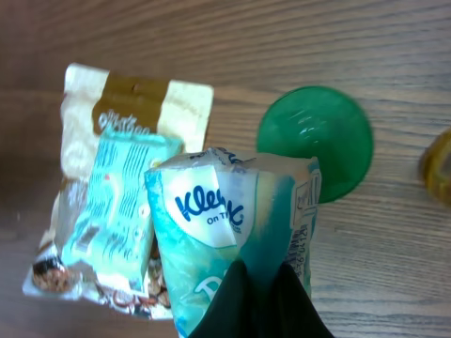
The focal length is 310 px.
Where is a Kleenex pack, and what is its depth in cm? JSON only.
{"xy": [233, 198], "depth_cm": 8.4}
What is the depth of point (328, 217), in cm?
25.3
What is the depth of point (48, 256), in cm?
29.6
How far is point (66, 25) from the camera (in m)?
0.31
